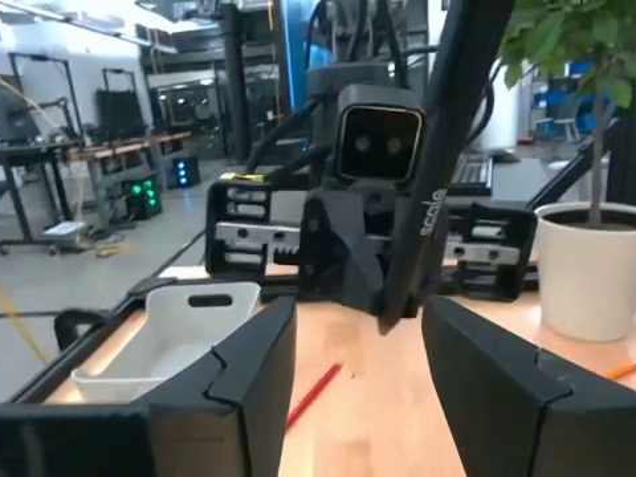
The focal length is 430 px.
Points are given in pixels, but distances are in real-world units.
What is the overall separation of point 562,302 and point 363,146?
1.217 feet

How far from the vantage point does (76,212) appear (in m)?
4.32

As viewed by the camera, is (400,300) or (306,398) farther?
(306,398)

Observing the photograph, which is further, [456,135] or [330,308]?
[330,308]

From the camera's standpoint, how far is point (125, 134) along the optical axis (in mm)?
5058

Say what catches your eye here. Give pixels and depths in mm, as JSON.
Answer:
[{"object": "red pencil", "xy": [314, 396], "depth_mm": 439}]

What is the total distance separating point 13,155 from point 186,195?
204.8cm

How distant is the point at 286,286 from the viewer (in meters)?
0.68

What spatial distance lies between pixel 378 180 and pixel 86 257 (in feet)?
12.96

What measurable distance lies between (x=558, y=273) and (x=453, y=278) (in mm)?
287

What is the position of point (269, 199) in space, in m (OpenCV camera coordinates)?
(-0.028, -0.023, 0.253)

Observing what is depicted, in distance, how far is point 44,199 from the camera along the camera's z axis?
430.4cm

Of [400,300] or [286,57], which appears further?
[286,57]

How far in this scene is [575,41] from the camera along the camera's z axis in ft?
1.34

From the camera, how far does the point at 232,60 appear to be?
1.10 meters

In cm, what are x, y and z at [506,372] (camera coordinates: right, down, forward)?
(3.0, 2.1, 6.7)

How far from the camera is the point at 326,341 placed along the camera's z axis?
1.774 ft

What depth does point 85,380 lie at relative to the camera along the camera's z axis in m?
0.36
